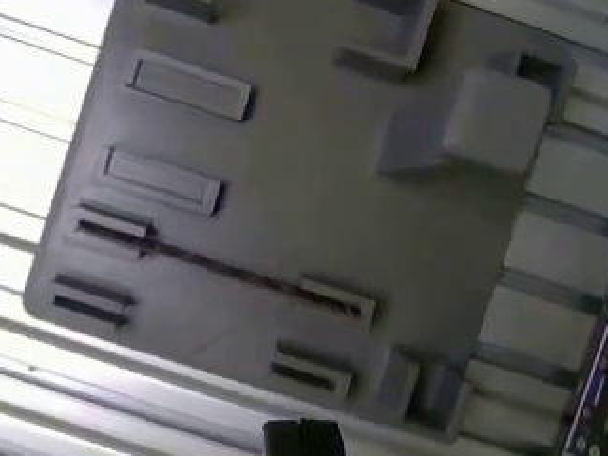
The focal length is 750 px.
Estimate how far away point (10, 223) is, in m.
0.365
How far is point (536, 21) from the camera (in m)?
0.369
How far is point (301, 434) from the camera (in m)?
0.154
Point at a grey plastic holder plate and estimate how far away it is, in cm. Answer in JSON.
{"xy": [227, 234], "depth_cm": 36.0}
